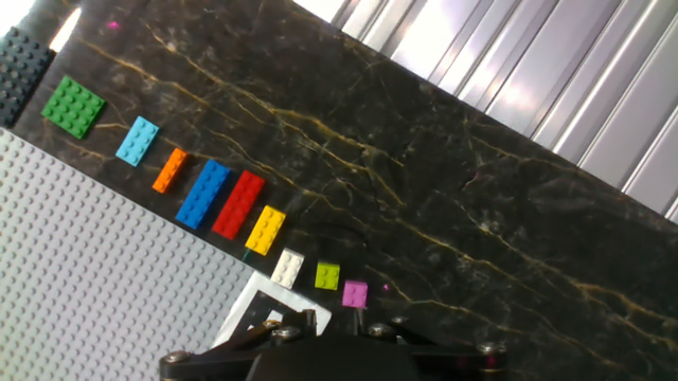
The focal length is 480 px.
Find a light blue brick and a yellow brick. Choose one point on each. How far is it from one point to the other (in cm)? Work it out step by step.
Light blue brick: pixel (144, 130), depth ≈ 33.4 cm
Yellow brick: pixel (260, 241), depth ≈ 33.5 cm
Offset in the image plane ≈ 11.1 cm
Depth offset = 33.5 - 33.4 = 0.1 cm
Total distance = √(offset in the image plane² + depth offset²) = √(11.1² + 0.1²) = 11.1 cm
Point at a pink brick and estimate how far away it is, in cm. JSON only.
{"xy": [354, 300], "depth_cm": 34.0}
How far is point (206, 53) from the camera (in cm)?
33.7
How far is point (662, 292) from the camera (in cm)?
35.7
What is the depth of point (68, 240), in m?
0.339
